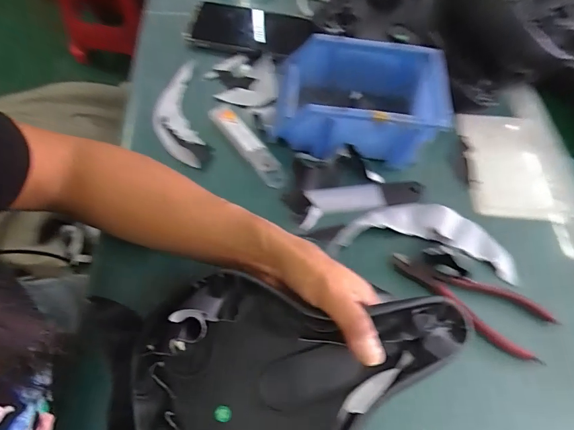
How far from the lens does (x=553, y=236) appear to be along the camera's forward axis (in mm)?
408

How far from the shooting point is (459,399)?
0.31 meters

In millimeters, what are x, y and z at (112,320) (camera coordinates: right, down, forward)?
(-153, 92, 321)

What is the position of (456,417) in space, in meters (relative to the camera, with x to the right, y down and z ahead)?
(0.141, 0.169, 0.310)

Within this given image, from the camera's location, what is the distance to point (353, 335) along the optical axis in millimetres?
249

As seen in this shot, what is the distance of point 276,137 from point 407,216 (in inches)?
6.57

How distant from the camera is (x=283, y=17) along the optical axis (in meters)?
0.55

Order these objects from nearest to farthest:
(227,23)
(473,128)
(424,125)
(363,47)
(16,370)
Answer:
(16,370), (424,125), (363,47), (473,128), (227,23)

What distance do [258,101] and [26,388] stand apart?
0.37 metres

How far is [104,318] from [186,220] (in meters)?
0.12

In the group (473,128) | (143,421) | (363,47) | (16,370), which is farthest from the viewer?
(473,128)

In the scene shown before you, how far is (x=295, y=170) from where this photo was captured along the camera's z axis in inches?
16.52

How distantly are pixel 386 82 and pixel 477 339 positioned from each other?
309mm

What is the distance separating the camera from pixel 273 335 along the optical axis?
0.891 feet

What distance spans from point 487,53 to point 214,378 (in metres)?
0.46

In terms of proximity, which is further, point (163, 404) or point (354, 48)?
point (354, 48)

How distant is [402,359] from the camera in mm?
264

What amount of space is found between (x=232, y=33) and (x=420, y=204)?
0.35 metres

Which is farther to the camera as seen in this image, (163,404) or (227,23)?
(227,23)

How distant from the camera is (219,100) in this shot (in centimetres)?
46.8

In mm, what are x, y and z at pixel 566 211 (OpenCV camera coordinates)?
(311, -4, 421)

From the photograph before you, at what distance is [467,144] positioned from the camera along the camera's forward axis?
0.47m

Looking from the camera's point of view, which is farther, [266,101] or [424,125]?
[266,101]
